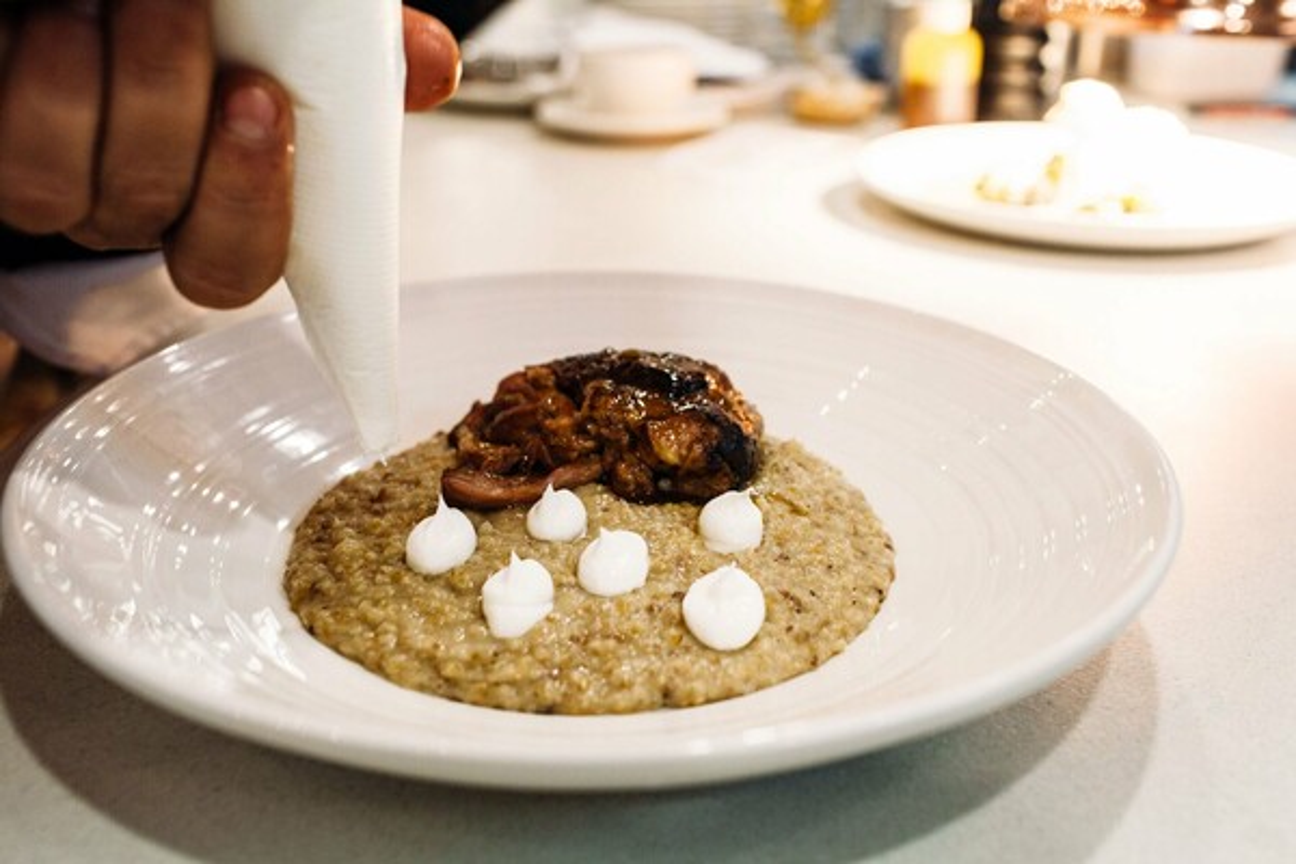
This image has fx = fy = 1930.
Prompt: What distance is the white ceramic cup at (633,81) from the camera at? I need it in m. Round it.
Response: About 1.30 metres.

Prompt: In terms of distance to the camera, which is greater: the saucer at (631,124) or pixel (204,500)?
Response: The saucer at (631,124).

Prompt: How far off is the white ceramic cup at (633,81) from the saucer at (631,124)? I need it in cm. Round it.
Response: About 4 centimetres.

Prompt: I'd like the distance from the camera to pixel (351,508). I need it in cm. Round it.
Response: About 66 centimetres.

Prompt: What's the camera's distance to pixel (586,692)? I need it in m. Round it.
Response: About 0.55 metres.

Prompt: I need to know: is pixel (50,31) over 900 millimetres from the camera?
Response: No.

